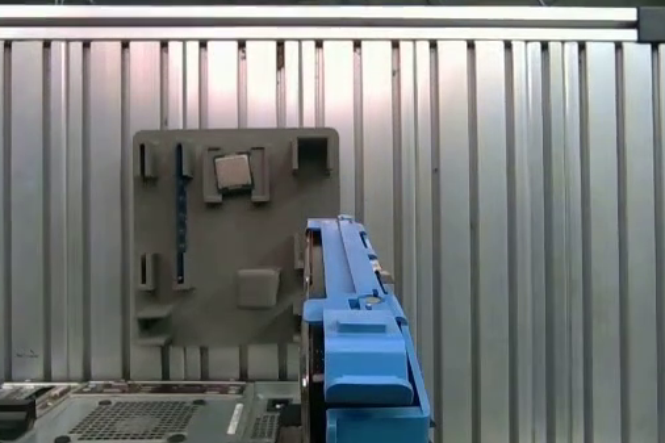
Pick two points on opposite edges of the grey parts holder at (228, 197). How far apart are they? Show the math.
Real size ≈ 21.7 cm
Edges: (236, 130), (236, 345)
Size in the image = 345 − 130 = 215 px
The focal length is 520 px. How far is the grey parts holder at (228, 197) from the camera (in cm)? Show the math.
Distance from the camera = focal length × real size ÷ size in the image = 520 × 21.7 ÷ 215 = 52.5 cm
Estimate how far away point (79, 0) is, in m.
1.38
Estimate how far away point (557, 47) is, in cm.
55.0
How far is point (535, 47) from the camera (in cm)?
54.9
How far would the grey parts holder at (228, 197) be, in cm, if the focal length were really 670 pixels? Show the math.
Distance from the camera = focal length × real size ÷ size in the image = 670 × 21.7 ÷ 215 = 67.6 cm
